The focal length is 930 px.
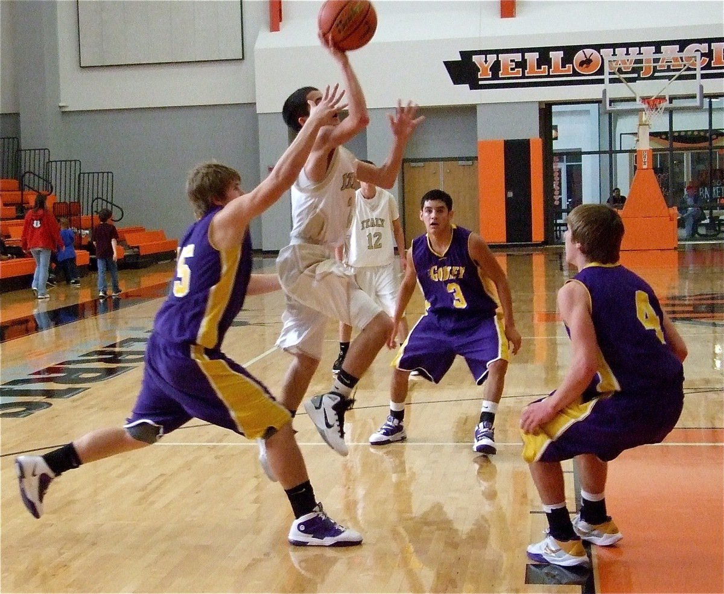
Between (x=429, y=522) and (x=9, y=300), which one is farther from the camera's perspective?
(x=9, y=300)

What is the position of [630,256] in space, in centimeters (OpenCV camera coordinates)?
(496, -74, 1717)

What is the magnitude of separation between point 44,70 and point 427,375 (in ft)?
63.3

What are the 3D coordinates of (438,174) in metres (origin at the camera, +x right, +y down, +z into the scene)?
(1.80, -2.88, 21.95)

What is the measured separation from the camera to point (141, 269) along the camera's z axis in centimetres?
1889

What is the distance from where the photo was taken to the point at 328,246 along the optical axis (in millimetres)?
4391

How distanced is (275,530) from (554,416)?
1.27m

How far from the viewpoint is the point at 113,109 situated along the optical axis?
22.3 meters

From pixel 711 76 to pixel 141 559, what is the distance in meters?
19.7

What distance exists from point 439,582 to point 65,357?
19.5 feet

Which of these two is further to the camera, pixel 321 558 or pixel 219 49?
pixel 219 49

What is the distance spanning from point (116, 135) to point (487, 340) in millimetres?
19041

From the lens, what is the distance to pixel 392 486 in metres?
4.24

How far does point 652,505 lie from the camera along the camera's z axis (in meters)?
3.79

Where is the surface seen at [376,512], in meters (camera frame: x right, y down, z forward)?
(0.06, 0.90, 3.89)

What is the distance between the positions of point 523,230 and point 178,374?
738 inches

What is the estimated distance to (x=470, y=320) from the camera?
5.09m

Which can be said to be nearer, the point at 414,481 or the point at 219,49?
the point at 414,481

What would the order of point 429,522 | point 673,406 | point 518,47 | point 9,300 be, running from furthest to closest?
point 518,47 > point 9,300 > point 429,522 > point 673,406

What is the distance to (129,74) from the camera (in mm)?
22062

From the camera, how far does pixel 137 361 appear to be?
7992mm

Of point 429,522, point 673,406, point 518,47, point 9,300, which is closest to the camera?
point 673,406

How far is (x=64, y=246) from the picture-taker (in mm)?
15695
